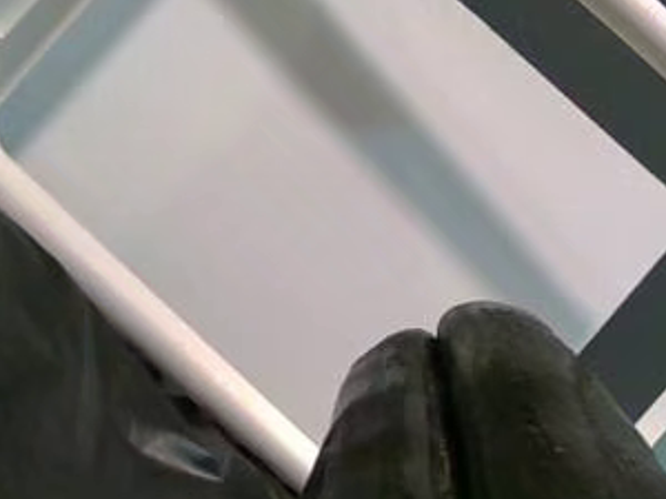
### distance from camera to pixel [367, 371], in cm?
About 8.3 cm.

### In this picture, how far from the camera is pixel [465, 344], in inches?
About 3.2 in.

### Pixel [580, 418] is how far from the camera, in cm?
About 6.8 cm.

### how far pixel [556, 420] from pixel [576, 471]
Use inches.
About 0.2 in.

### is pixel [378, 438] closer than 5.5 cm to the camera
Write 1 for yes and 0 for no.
0

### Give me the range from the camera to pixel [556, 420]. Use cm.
About 6.7 cm.

